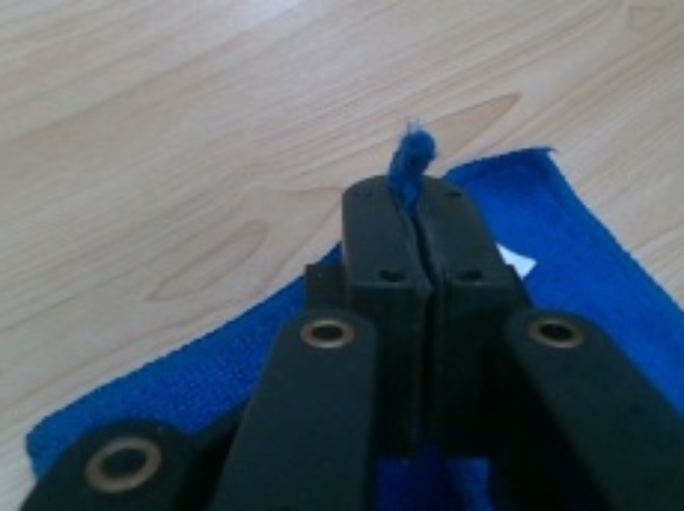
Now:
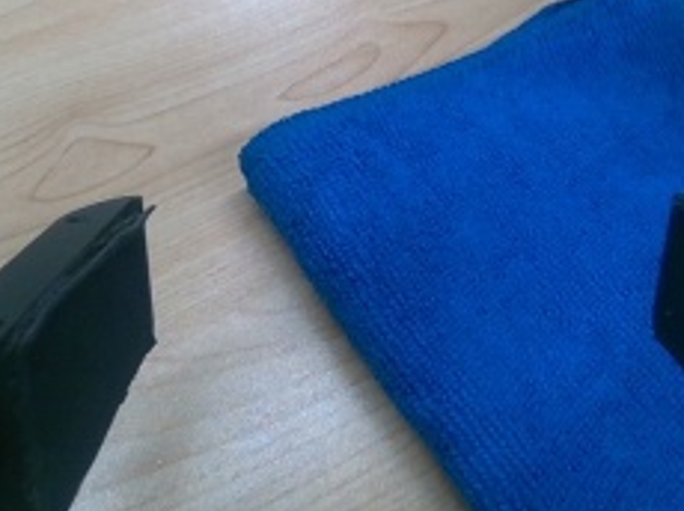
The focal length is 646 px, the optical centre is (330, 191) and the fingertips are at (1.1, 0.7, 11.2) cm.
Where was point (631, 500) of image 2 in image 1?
out of view
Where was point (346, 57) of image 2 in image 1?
[229, 241]
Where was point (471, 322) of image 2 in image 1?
out of view
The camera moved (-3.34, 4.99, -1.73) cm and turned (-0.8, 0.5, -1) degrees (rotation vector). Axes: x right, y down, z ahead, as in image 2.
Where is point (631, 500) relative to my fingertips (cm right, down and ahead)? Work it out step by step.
In image 1: out of view, so can't triangulate
Depth ~ 12.9 cm
Right of the camera = (x - centre x) * depth / focal length = (631 - 330) * 12.9 / 646 = 6.0 cm
Down from the camera = (y - centre y) * depth / focal length = (500 - 191) * 12.9 / 646 = 6.2 cm
From the fingertips = (right, down, depth) - fingertips = (6.0, 6.2, 12.9) - (1.1, 0.7, 11.2) = (4.9, 5.5, 1.7) cm
Between the fingers? no
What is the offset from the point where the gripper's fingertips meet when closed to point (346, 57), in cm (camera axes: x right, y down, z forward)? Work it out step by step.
In image 1: (229, 241)
Lens distortion: small
Corrected for the turn = (229, 241) rotated by (0.8, -0.5, 1) degrees = (223, 230)
Shift in y = 230 - 57 = 173 px
Pixels from centre = 230 - 191 = 39 px
Depth = (focal length * move down - pixels from centre * move ahead) / shift = (646 * 4.99 - 39 * (-1.73)) / 173 = (3223.54 - (-67.47)) / 173 = 3291.01 / 173 = 19.0 cm
Right of the camera = (x - centre x) * depth / focal length = (346 - 330) * 19.0 / 646 = 0.5 cm
Down from the camera = (y - centre y) * depth / focal length = (57 - 191) * 19.0 / 646 = -3.9 cm
From the fingertips = (right, down, depth) - fingertips = (0.5, -3.9, 19.0) - (1.1, 0.7, 11.2) = (-0.6, -4.6, 7.8) cm
Between the fingers? no
